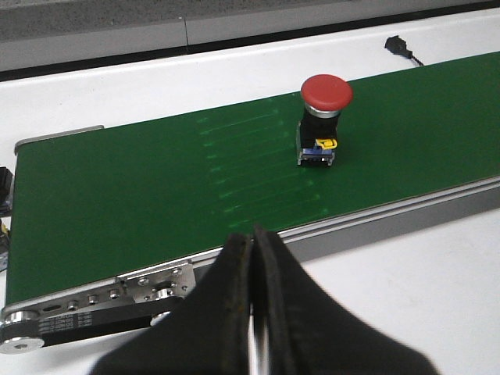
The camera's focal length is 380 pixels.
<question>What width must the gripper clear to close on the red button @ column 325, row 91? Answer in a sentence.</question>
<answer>The estimated width of the red button @ column 325, row 91 is 3.7 centimetres.</answer>
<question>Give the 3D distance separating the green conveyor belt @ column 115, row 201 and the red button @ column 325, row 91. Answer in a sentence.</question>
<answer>distance from the green conveyor belt @ column 115, row 201 to the red button @ column 325, row 91 is roughly 18.7 centimetres</answer>
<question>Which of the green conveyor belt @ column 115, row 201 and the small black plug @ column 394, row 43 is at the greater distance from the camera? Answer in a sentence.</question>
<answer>Ranking the green conveyor belt @ column 115, row 201 and the small black plug @ column 394, row 43 by depth, the farther comes out as the small black plug.</answer>
